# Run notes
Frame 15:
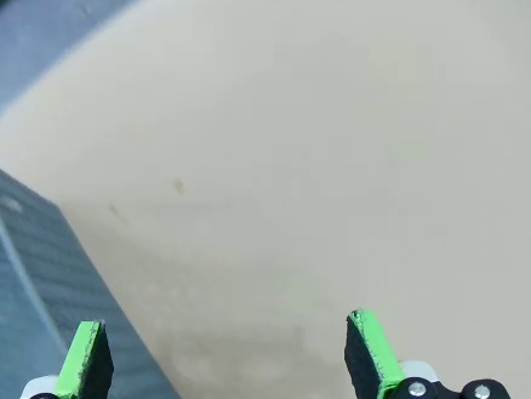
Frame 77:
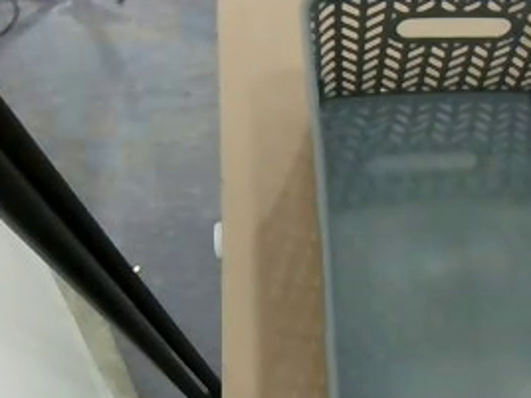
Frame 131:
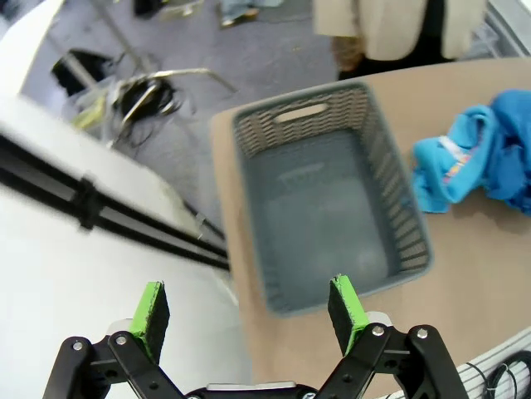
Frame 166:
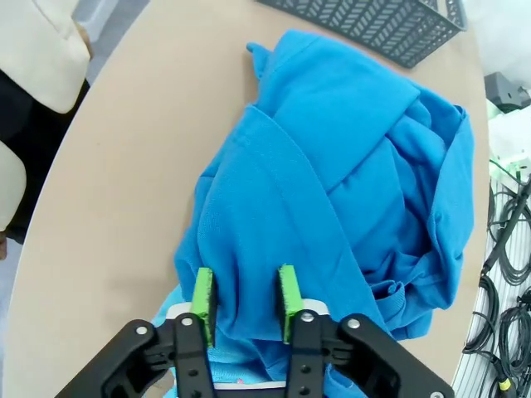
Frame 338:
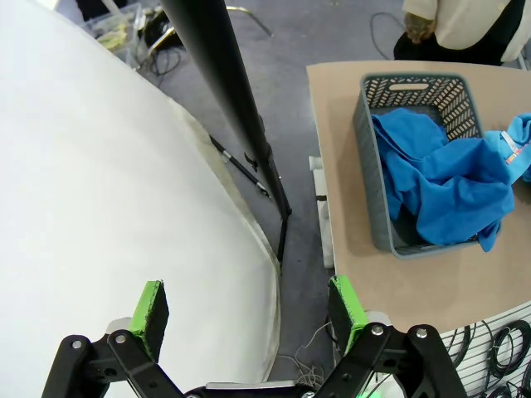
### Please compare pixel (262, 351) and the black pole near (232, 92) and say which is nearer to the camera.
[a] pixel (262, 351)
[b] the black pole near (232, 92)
[b] the black pole near (232, 92)

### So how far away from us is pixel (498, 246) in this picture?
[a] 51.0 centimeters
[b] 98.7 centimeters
[a] 51.0 centimeters

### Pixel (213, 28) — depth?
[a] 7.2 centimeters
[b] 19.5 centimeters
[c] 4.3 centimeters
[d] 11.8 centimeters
[d] 11.8 centimeters

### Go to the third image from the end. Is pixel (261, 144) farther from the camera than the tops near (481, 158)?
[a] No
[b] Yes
[b] Yes

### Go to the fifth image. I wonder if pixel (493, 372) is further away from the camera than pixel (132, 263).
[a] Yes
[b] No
[a] Yes

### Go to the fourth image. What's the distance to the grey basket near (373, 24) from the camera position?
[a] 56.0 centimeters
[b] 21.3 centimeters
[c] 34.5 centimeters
[c] 34.5 centimeters

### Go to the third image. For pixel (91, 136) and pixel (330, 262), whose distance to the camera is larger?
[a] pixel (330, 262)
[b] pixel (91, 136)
[b] pixel (91, 136)

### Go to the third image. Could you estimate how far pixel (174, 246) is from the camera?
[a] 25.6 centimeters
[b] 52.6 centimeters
[b] 52.6 centimeters

